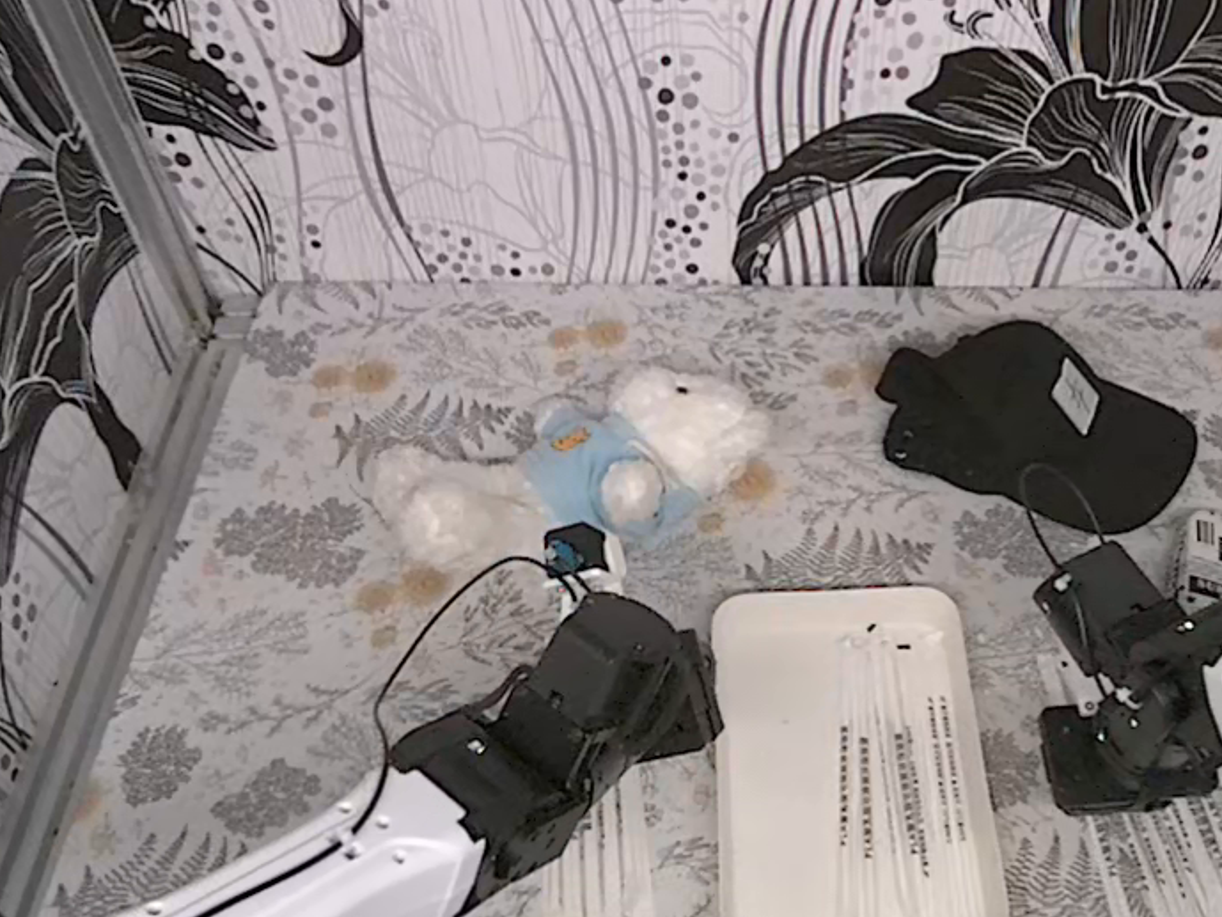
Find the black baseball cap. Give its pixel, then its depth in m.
(1015, 412), 1.074 m
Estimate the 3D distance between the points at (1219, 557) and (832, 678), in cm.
32.0
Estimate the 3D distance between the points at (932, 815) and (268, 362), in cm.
72.4
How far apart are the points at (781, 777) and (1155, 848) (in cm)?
26.3
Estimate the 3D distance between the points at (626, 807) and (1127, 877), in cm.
34.8
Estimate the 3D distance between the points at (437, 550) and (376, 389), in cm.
30.1
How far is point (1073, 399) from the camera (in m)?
1.083
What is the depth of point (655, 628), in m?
0.672
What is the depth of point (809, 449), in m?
1.137
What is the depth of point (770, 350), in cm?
120.9
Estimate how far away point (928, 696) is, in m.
0.967
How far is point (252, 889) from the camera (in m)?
0.507
